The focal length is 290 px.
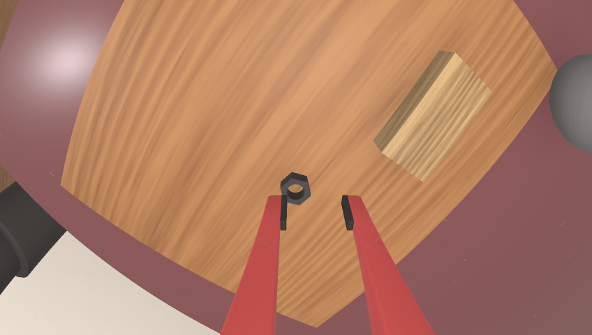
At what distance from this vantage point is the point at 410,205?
0.183 m

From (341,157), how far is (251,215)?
6.8cm

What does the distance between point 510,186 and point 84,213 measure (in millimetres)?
333

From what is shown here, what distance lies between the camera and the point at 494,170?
0.575 feet

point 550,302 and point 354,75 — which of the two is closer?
point 354,75

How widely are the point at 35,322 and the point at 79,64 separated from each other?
0.392 metres

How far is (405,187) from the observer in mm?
177

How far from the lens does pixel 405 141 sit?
5.70 inches

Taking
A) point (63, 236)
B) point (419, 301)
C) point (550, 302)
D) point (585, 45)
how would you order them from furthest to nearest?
point (63, 236) → point (550, 302) → point (419, 301) → point (585, 45)

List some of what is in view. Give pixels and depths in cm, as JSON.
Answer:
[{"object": "ball", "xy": [574, 101], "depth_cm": 11.1}, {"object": "nut", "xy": [295, 195], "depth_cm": 17.4}, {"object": "block", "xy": [433, 115], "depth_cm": 13.9}]

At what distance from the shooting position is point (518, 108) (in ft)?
0.504

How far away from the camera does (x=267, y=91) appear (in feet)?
0.497

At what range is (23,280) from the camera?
0.282 metres

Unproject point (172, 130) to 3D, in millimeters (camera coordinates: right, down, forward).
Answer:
(-72, -21, 160)

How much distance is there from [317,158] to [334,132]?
0.059 feet

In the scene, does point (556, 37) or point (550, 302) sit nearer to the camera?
point (556, 37)

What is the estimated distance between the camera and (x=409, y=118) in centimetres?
13.9

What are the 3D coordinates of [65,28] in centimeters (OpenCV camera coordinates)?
(-14.7, -8.9, 13.0)
